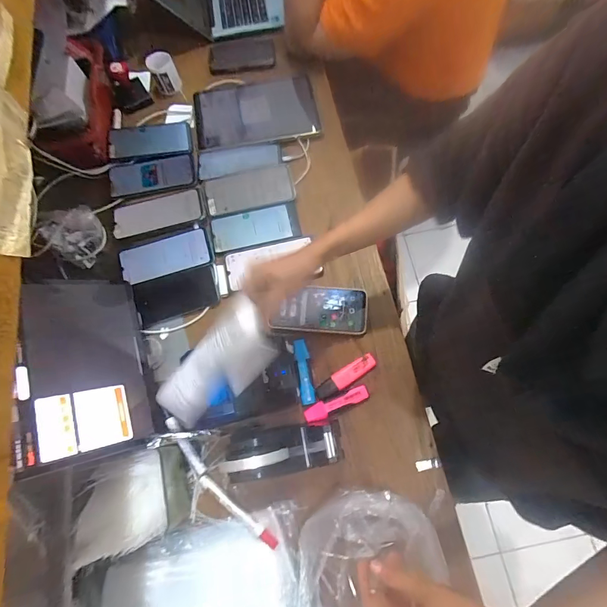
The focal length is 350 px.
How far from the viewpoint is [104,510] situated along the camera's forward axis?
46.8 centimetres

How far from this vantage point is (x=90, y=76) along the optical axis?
749mm

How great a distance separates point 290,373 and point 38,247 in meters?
0.51

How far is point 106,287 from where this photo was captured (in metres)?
0.56

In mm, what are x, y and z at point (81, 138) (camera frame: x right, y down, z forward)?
(-404, -301, 678)

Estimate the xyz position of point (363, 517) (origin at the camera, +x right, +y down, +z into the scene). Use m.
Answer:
(0.082, 0.294, 0.475)

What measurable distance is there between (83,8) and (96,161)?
1.078 ft

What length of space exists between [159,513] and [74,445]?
13.8cm

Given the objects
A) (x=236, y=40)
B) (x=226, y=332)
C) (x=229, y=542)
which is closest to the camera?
(x=226, y=332)

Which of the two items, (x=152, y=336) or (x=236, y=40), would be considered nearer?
(x=152, y=336)

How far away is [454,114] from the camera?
0.98 meters

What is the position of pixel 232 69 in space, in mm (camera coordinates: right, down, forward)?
(-155, -517, 807)

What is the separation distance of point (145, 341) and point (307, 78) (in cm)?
63.3

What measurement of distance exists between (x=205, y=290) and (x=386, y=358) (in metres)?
0.33

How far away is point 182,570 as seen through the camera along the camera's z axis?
1.617ft

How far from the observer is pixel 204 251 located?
0.65 meters

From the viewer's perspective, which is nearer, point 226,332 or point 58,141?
point 226,332

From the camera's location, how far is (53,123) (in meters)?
0.64

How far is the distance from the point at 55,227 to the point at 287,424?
518mm

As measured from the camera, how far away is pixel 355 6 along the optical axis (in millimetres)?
702

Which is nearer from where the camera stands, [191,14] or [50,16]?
[50,16]

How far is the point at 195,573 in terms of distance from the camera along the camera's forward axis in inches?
19.40

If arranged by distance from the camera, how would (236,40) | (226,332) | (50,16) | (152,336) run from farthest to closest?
(236,40) > (50,16) > (152,336) > (226,332)
